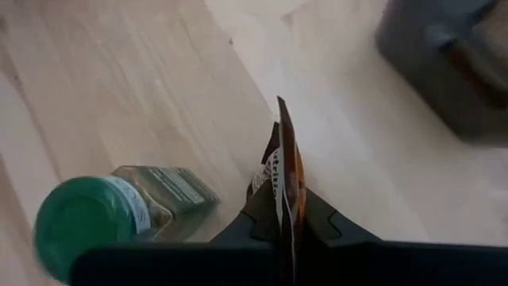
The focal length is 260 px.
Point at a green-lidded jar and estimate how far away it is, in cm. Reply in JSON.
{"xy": [145, 203], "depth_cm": 11.2}
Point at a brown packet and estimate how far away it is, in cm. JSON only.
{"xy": [291, 202], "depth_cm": 7.5}
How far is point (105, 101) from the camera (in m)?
0.227
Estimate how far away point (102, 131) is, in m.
0.224
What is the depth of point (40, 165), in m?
0.230
